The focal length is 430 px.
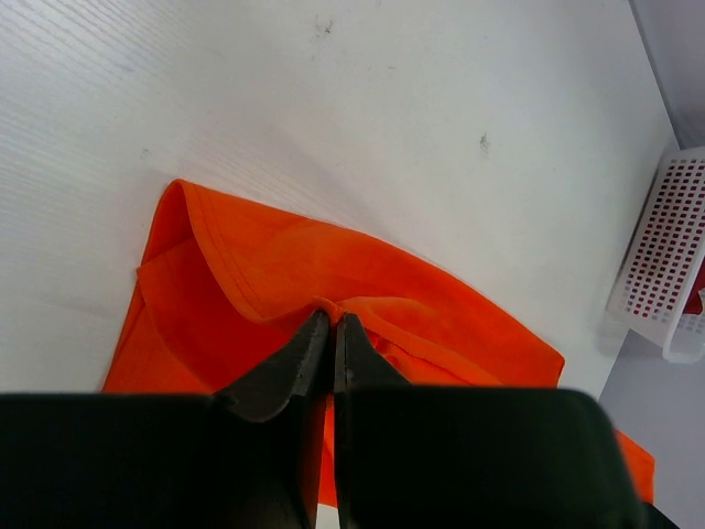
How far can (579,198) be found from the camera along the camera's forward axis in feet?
1.79

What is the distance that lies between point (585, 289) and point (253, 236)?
547 millimetres

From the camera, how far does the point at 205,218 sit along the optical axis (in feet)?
0.83

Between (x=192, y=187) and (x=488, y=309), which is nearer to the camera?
(x=192, y=187)

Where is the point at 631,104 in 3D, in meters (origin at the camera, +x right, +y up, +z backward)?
(0.377, 0.222, -0.566)

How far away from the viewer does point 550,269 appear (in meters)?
0.55

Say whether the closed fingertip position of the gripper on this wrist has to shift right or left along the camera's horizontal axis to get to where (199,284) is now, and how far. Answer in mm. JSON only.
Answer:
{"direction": "left", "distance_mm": 85}

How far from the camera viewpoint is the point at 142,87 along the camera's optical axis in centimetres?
22.2

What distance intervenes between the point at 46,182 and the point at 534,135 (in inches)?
16.98

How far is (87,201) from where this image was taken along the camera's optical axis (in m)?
0.22

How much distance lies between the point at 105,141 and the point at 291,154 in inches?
4.33

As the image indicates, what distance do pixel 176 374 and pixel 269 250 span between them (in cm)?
9.8

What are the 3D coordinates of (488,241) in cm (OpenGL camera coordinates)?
(14.6, 3.1, -44.9)

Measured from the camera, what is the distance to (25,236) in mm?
209

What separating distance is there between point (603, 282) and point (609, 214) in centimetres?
11.4

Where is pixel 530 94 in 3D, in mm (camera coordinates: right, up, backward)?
(182, 177, -426)

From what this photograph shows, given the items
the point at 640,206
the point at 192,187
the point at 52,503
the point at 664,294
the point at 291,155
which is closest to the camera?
the point at 52,503

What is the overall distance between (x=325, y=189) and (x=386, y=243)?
7.1 cm

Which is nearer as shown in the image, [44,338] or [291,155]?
[44,338]

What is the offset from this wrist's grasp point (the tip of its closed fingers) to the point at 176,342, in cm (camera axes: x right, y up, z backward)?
(-9.7, -2.5, -10.7)

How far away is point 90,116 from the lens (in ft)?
0.70

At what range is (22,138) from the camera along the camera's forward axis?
199mm

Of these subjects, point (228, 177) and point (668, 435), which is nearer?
point (228, 177)

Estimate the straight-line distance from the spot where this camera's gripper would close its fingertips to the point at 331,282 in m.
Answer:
0.17

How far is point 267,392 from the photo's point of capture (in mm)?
79

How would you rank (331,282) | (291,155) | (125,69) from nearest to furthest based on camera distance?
(125,69), (291,155), (331,282)

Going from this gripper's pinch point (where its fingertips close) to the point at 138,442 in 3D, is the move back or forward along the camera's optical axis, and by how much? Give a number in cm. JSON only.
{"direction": "back", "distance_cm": 11.7}
